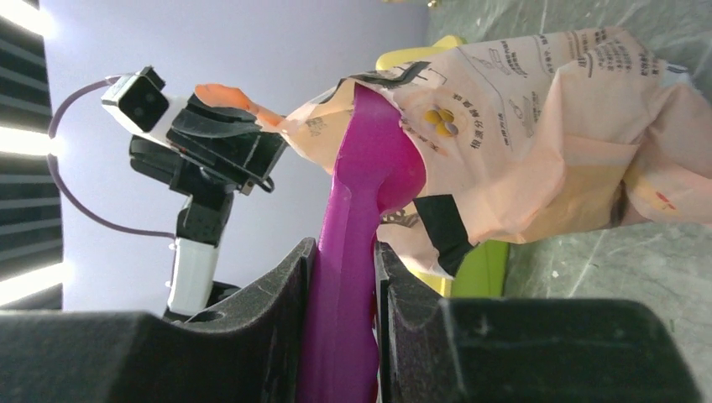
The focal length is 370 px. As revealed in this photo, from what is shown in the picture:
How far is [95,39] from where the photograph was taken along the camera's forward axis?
82.1cm

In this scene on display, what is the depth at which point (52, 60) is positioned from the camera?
823 mm

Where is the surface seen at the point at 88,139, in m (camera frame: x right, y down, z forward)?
(-0.669, -0.147, 0.881)

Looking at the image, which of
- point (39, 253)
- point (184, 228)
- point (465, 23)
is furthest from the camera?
point (39, 253)

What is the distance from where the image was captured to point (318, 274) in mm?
122

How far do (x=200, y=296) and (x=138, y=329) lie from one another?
595 mm

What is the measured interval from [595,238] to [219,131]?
33.6cm

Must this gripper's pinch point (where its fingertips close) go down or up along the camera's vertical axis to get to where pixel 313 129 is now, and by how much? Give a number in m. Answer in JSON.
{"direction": "up", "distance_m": 0.063}

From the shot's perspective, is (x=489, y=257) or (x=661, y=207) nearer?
(x=661, y=207)

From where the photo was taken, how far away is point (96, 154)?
2.920 feet

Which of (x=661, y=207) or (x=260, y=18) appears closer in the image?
(x=661, y=207)

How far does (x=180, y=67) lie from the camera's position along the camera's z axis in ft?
2.758

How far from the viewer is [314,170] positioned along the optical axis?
0.899 meters

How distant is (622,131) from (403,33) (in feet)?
2.531

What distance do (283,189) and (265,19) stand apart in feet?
1.301

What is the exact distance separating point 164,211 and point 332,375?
0.969m

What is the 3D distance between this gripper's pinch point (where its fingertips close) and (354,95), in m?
0.092

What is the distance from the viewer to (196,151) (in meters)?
0.356

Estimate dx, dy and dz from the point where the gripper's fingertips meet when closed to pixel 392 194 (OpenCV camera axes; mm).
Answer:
(20, -21, 23)

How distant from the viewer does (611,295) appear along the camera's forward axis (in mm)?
262

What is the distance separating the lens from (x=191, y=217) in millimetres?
465

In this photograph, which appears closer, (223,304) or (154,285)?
(223,304)

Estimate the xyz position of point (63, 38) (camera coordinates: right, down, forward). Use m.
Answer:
(-0.677, -0.366, 0.816)

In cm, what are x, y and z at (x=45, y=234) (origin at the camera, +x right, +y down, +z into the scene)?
(-227.5, 25.0, 258.6)

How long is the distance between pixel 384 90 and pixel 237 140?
0.658ft

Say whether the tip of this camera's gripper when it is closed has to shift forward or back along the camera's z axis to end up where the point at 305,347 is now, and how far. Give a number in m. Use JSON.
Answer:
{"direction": "back", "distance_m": 0.049}

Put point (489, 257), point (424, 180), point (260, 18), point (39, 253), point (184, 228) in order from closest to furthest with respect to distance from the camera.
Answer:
point (424, 180), point (489, 257), point (184, 228), point (260, 18), point (39, 253)
